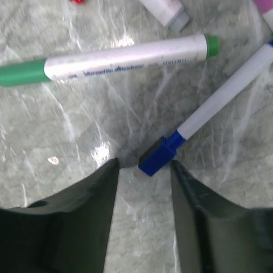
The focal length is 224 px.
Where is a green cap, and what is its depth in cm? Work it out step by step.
Pixel: (20, 73)
Edges: (18, 63), (22, 85)
Span in pixels = sqrt((22 - 18)^2 + (85 - 63)^2) = 22 px
Actual span ≈ 1.2 cm
Depth = focal length * actual span / span in pixels = 224 * 1.2 / 22 = 12.2 cm
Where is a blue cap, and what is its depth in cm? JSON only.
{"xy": [157, 156], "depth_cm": 13.6}
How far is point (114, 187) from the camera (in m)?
0.129
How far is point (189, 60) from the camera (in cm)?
11.8
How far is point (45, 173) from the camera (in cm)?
15.7
